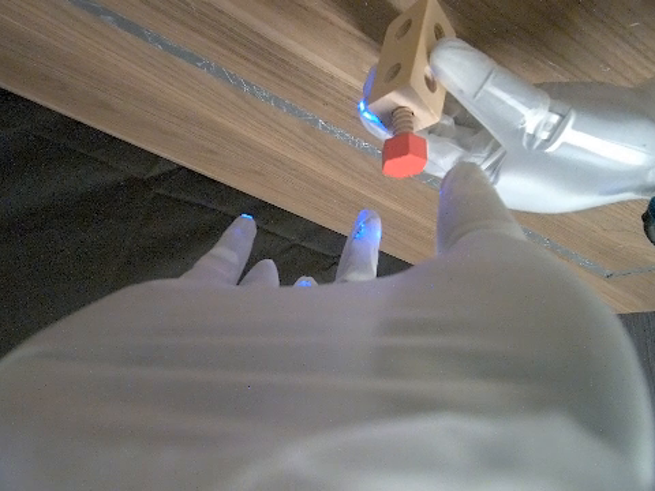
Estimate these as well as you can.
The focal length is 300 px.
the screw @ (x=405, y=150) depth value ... 163 mm.
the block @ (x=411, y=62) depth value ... 159 mm.
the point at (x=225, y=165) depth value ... 542 mm.
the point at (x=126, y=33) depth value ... 349 mm.
